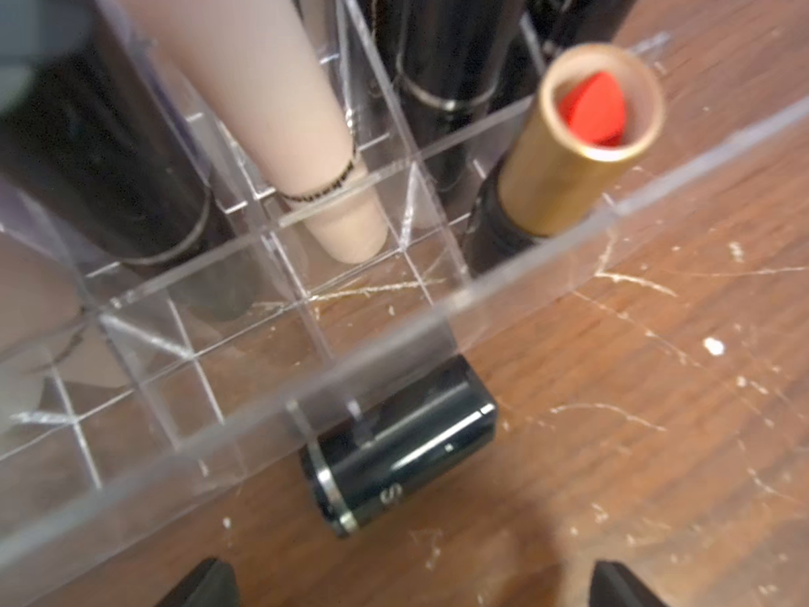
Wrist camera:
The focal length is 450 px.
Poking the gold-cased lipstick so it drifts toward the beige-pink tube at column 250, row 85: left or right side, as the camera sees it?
Right.
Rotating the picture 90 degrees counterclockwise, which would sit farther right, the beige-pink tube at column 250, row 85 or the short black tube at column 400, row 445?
The short black tube.
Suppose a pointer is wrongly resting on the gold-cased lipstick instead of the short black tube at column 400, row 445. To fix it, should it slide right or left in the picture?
Left.
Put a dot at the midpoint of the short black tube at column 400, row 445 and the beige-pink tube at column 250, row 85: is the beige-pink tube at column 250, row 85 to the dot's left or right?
Left.
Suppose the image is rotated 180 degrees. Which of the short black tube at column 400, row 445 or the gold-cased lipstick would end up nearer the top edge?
The short black tube.
